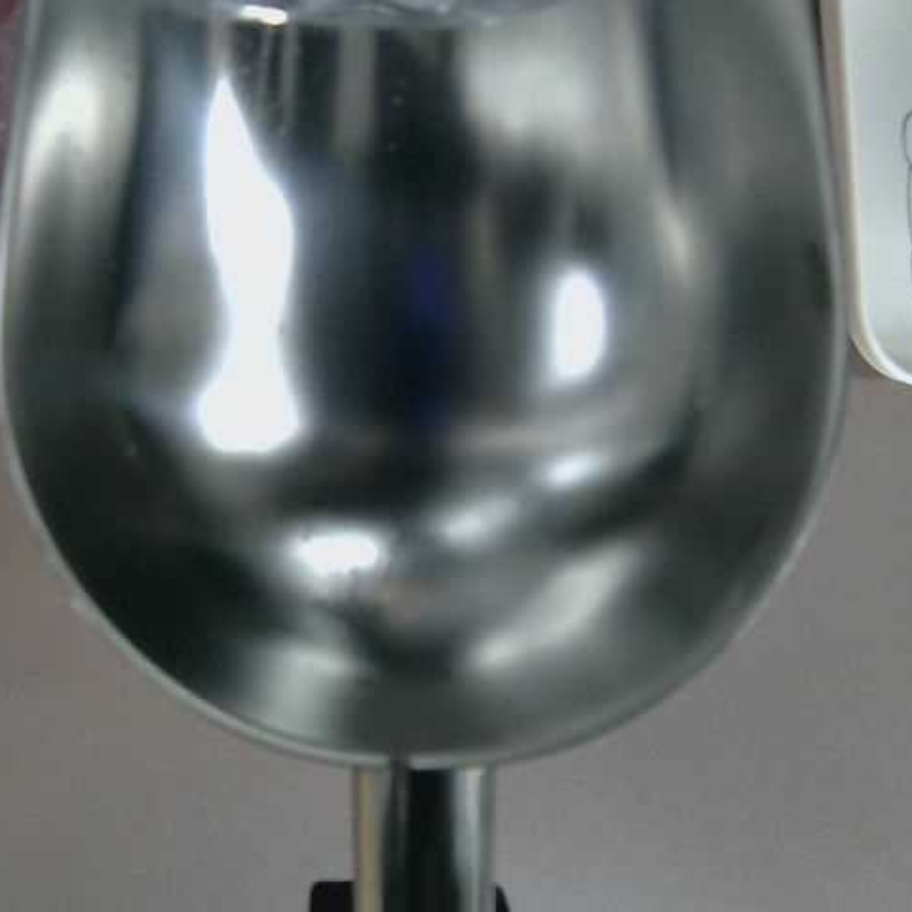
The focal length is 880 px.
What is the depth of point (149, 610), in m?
0.112
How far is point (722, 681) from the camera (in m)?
0.292
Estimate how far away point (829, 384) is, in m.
0.111
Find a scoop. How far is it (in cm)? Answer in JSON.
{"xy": [418, 323], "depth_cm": 12.2}
